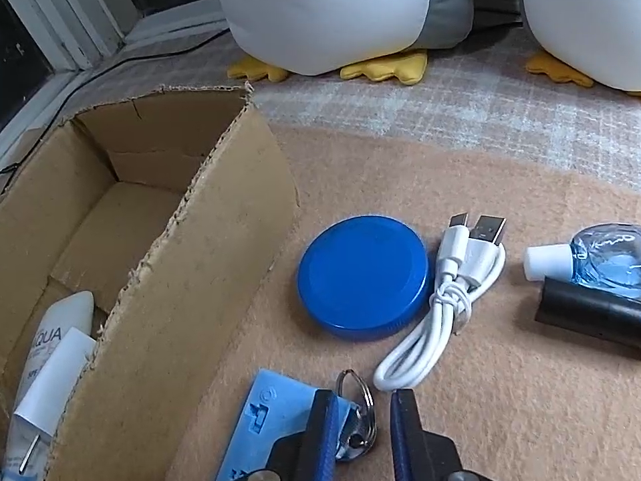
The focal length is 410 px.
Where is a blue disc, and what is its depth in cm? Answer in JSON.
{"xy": [362, 273], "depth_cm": 15.1}
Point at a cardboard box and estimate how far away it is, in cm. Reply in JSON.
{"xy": [162, 203], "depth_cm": 20.8}
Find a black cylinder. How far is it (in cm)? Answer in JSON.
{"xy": [578, 309], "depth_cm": 12.6}
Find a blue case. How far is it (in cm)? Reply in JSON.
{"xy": [277, 405], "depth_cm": 13.5}
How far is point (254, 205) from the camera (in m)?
0.146
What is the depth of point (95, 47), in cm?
40.5
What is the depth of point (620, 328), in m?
0.120
